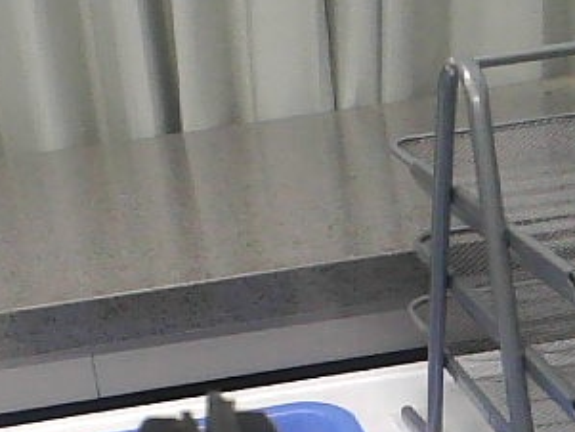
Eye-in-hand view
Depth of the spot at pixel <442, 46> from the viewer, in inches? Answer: The spot at pixel <442, 46> sits about 54.4 in away.
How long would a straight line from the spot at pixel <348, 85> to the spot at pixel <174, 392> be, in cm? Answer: ~70.2 cm
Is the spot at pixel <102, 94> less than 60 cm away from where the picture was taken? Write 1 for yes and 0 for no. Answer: 0
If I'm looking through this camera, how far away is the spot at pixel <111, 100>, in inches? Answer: Looks like 51.4 in.
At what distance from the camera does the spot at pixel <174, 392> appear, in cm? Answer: Its depth is about 73.6 cm.
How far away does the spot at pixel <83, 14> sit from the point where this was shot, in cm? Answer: The camera is 127.4 cm from the spot at pixel <83, 14>.
